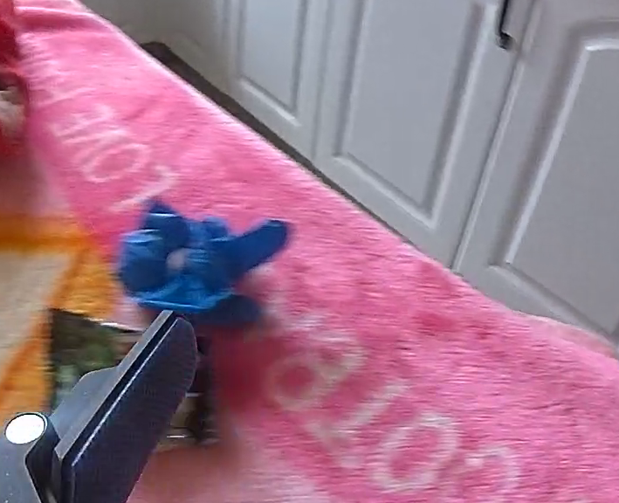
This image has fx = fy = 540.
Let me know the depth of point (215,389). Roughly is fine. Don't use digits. Two hundred thirty-three millimetres
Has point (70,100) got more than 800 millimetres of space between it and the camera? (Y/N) N
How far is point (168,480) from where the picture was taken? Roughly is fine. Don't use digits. One hundred ninety-eight millimetres
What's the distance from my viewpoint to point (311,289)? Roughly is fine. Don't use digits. Two hundred eighty-two millimetres
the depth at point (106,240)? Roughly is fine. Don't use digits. Two hundred ninety millimetres
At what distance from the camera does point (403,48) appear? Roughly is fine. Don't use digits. Eight hundred thirty-one millimetres
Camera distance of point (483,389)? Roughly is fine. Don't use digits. Two hundred forty-one millimetres
